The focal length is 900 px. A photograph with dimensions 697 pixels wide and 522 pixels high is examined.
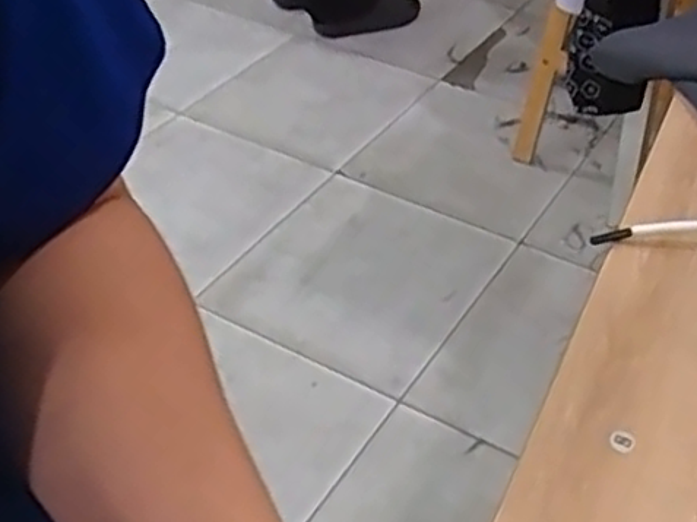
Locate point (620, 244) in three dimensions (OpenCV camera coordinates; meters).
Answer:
(0.151, -0.008, 0.491)

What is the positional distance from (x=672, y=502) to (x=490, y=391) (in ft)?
3.30

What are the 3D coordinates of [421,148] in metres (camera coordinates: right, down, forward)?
(0.150, -0.231, 1.855)

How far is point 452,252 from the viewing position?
1.63 m

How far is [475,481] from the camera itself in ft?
4.23

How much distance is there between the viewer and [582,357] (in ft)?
1.43

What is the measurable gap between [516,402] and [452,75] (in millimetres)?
922

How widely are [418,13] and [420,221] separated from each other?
730 mm

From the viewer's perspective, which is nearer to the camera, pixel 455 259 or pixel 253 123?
pixel 455 259

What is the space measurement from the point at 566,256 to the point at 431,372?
13.90 inches

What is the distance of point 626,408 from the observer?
0.41 m

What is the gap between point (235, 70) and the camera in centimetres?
218.2

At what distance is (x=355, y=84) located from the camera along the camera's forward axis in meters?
2.05

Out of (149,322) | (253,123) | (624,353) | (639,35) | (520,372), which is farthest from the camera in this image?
(253,123)

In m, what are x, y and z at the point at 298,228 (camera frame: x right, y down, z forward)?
(-0.087, -0.060, 1.679)

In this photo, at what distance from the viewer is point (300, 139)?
193.8 centimetres

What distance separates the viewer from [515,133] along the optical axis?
1.88 metres

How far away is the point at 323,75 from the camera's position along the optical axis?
2.10m

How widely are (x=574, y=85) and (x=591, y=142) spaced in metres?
0.52

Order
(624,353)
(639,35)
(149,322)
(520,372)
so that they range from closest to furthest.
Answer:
(149,322) < (624,353) < (639,35) < (520,372)

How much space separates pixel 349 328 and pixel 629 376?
42.01 inches

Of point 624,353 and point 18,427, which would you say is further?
point 624,353
